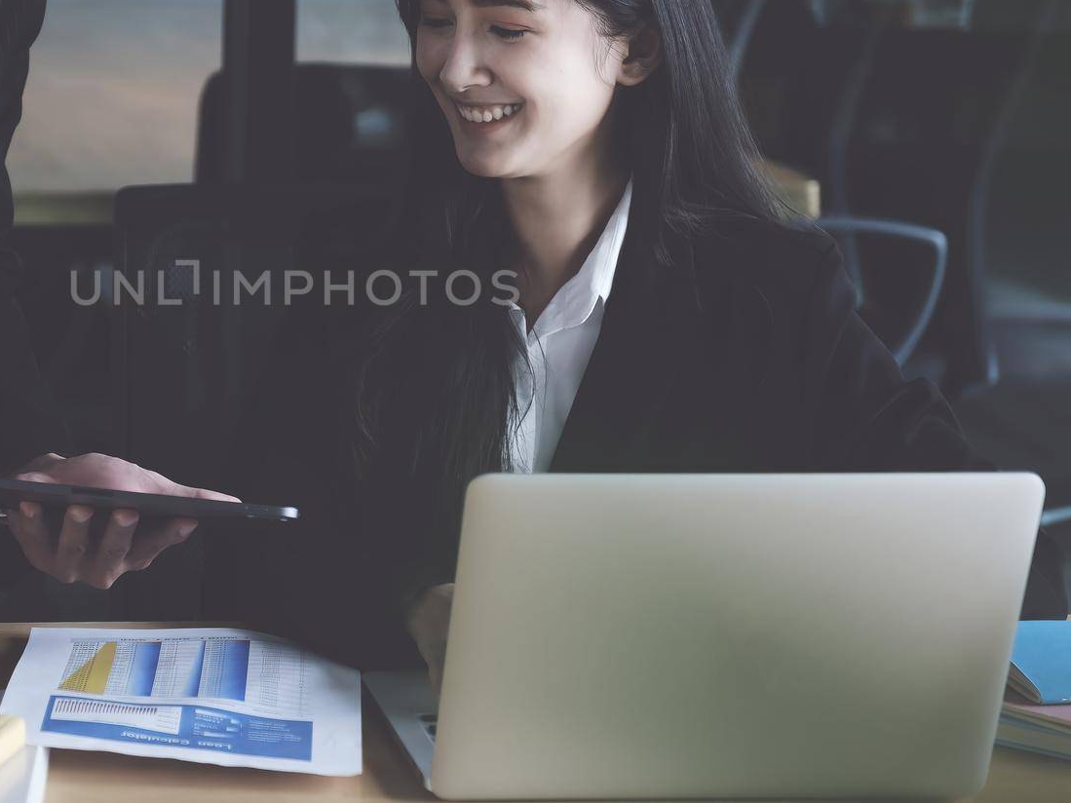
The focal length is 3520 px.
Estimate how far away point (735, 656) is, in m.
1.890
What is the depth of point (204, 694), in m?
2.064
